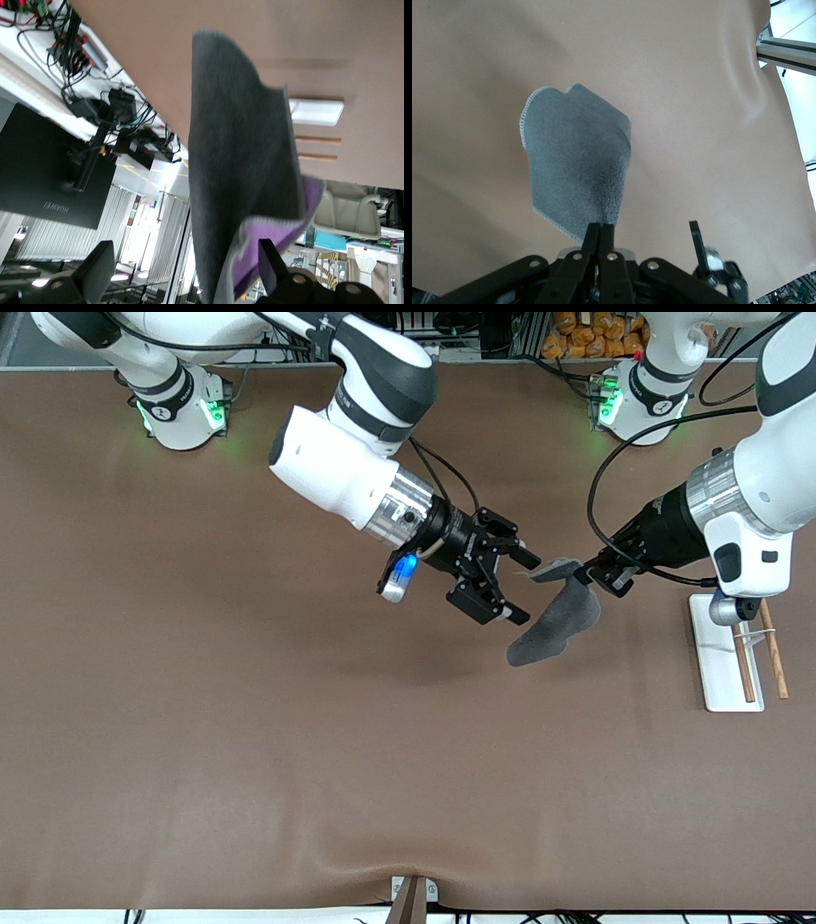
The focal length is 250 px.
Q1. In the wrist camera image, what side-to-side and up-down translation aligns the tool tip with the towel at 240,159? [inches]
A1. 1.5 inches to the right; 2.0 inches up

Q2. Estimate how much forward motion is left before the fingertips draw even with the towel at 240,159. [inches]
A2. roughly 1.1 inches

